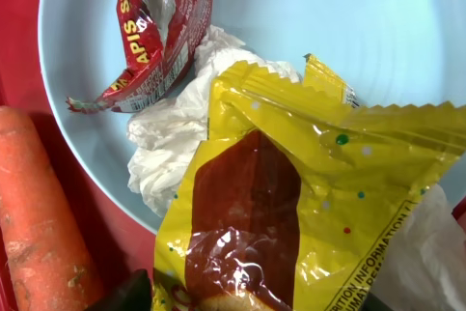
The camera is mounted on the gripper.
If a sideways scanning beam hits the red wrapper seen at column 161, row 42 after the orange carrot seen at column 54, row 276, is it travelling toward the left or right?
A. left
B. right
B

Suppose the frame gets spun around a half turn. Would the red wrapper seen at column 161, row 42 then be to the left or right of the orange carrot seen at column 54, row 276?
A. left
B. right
A

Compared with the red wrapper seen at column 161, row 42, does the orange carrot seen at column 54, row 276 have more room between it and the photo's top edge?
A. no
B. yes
B

